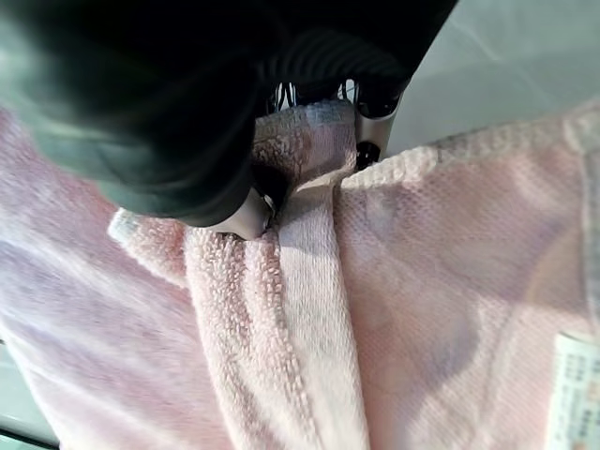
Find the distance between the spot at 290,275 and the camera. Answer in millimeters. 100 millimeters.
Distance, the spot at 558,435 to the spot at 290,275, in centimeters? 15.8 centimeters.
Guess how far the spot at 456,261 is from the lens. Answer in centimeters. 13.4 centimeters.
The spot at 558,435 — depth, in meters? 0.139 meters.
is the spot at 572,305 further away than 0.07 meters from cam Yes.
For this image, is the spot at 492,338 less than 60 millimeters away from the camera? No.
